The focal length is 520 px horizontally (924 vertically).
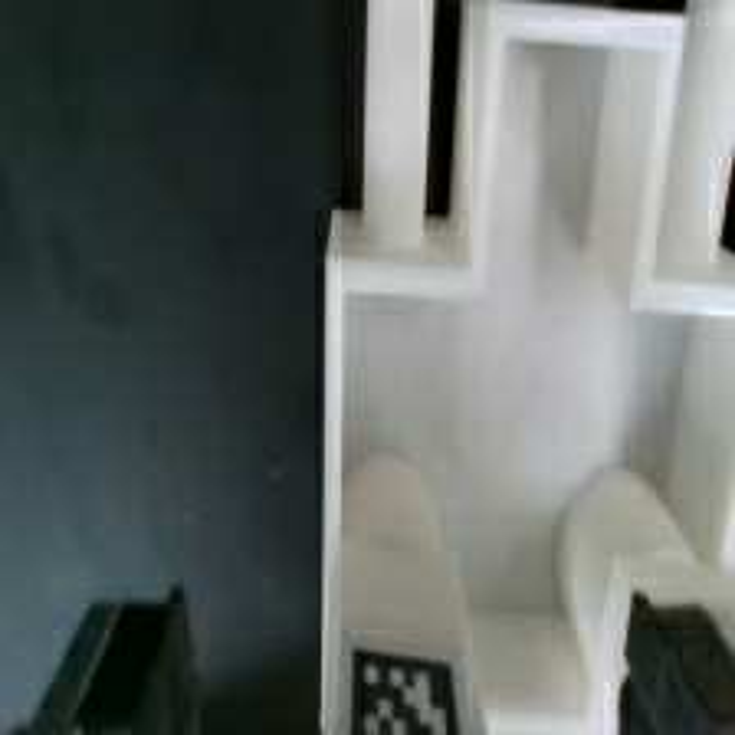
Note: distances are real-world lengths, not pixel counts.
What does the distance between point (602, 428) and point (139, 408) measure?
0.133 metres

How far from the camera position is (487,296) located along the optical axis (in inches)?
5.55

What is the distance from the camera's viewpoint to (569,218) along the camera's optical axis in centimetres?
13.7

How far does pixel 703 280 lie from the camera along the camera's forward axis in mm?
117

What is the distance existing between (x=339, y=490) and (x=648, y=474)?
93mm

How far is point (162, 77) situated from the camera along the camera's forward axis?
0.131 metres

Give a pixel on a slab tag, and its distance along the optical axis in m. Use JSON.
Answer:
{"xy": [405, 697], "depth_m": 0.100}

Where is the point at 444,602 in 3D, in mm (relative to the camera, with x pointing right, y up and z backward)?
(16, -31, -117)

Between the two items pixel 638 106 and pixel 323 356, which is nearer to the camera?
pixel 638 106

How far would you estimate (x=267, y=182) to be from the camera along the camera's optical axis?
0.137 metres

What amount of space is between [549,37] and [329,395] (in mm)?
62

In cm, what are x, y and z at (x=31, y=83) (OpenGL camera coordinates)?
(-8.6, 3.9, -13.1)

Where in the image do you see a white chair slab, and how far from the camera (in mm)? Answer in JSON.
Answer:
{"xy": [526, 362], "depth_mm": 145}

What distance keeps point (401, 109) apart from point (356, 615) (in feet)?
0.208

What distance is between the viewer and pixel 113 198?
13.7 cm

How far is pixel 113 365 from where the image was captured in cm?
14.7

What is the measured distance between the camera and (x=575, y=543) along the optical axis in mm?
148

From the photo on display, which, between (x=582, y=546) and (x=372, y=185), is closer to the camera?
(x=372, y=185)
